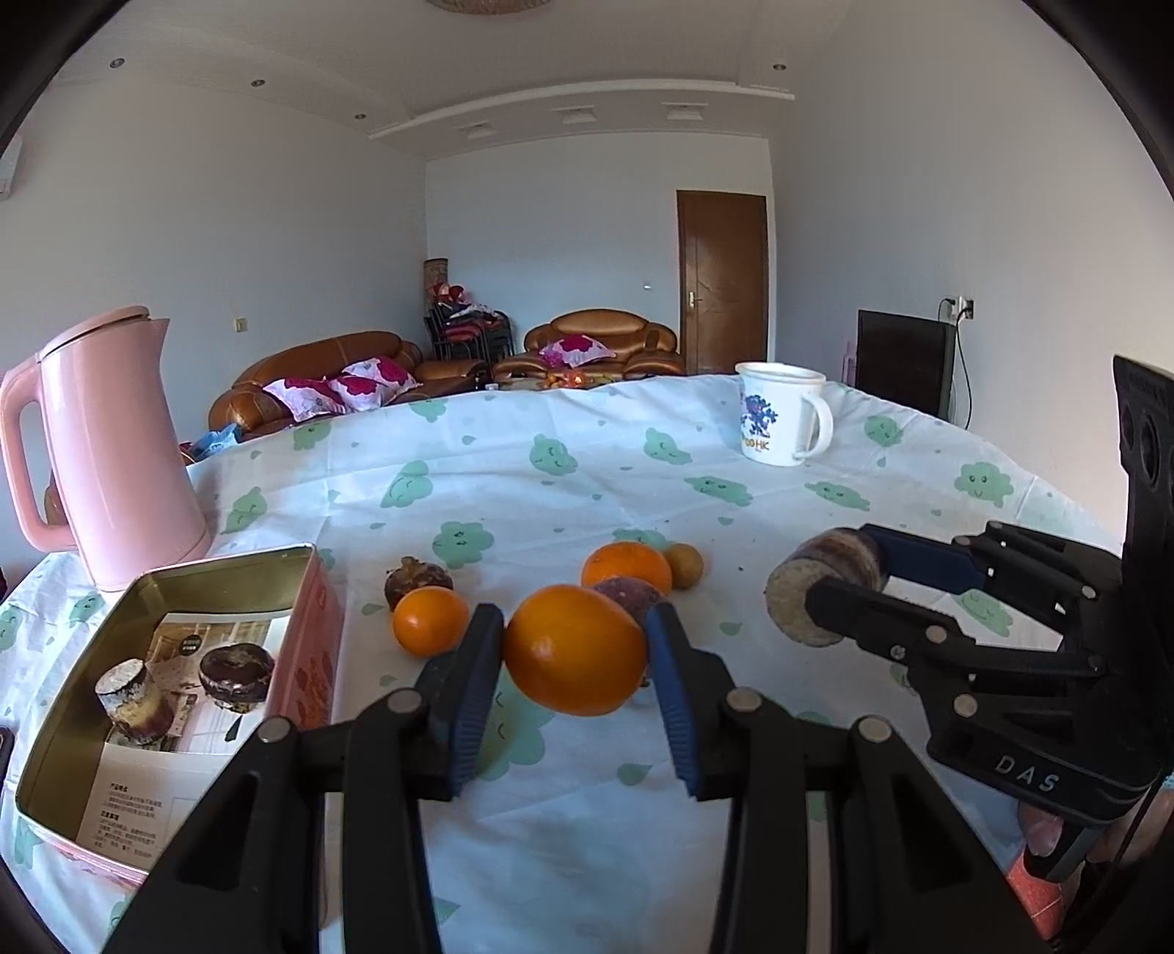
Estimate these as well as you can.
If the picture were gradually cropped from its right side, which of the round orange fruit at (577, 654) or the white mug at (784, 405) would survive longer? -> The round orange fruit
A robot must accept the correct claim about distance to the camera. Which does it accept: the small yellow fruit at (687, 561) is nearer or the white mug at (784, 405) is nearer? -> The small yellow fruit is nearer
Treated as a south-up map, would the white mug at (784, 405) lie to the south of the round orange fruit at (577, 654)? -> Yes
Sorting the round orange fruit at (577, 654) and the white mug at (784, 405) by pixel x in descending order, which comes first, the white mug at (784, 405) or the round orange fruit at (577, 654)? -> The white mug
If two balls were rolled at equal speed straight from the camera, one to the white mug at (784, 405) and one to the small yellow fruit at (687, 561), which object would be hit later, the small yellow fruit at (687, 561) or the white mug at (784, 405)? -> The white mug
